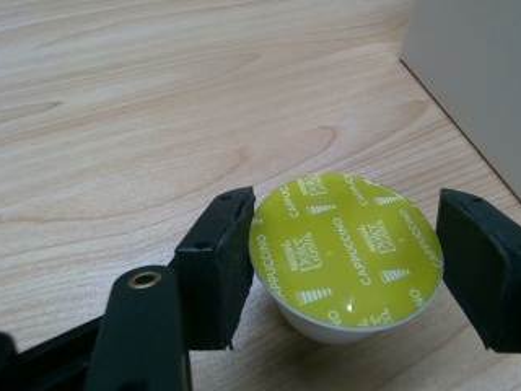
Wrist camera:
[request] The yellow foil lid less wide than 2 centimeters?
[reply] no
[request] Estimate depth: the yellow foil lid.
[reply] about 8.7 centimeters
